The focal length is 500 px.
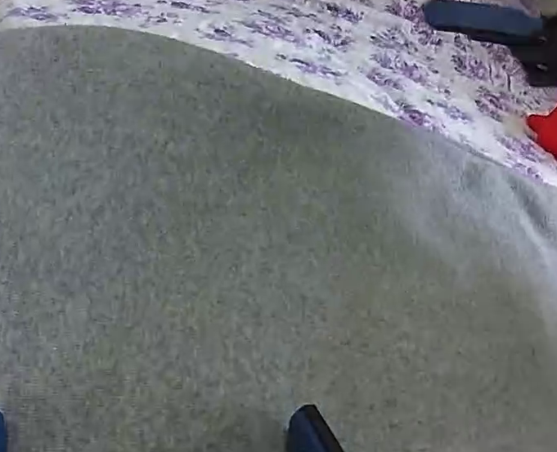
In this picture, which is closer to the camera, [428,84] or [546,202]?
[546,202]

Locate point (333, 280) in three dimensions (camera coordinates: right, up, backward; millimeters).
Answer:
(17, -16, -155)

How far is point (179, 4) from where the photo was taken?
48.2cm

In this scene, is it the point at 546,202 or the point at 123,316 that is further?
the point at 546,202

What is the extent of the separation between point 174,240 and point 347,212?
0.065 m

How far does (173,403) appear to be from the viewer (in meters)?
0.111

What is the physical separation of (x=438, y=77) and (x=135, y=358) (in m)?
0.567

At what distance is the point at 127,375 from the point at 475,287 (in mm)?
133

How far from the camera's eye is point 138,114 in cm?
16.5

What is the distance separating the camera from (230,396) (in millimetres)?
118

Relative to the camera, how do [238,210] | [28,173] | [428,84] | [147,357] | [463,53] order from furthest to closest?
[463,53], [428,84], [238,210], [28,173], [147,357]

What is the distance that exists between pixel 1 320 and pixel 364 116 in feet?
0.554

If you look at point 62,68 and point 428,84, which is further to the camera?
point 428,84

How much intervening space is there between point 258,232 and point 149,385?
0.062 meters

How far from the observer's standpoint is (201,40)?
15.07 inches

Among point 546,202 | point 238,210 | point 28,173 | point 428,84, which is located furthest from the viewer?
point 428,84

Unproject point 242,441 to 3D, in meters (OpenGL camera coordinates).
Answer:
(-0.007, -0.050, -0.111)

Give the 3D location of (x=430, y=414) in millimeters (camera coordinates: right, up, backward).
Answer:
(47, -52, -135)

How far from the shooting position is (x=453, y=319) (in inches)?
6.51

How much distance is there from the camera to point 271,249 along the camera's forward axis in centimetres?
15.4

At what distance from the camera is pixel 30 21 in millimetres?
330

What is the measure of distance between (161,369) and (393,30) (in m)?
0.702

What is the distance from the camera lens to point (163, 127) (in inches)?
6.54
